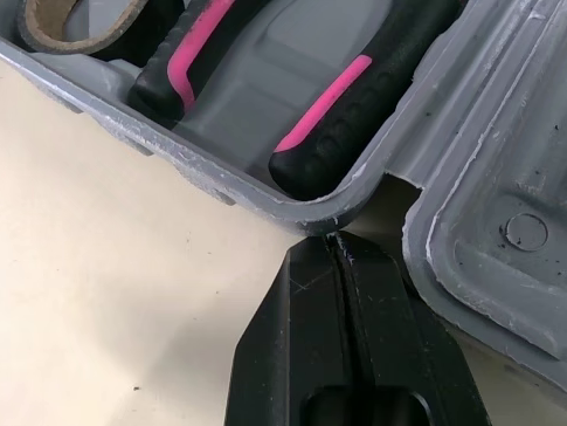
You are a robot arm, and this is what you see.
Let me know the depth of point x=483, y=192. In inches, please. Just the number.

3.3

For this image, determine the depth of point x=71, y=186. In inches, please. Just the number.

4.9

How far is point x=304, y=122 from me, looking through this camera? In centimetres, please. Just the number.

9.1

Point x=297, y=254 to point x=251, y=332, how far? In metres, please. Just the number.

0.019

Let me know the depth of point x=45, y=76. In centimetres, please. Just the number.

10.5

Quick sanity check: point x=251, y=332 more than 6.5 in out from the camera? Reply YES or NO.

NO

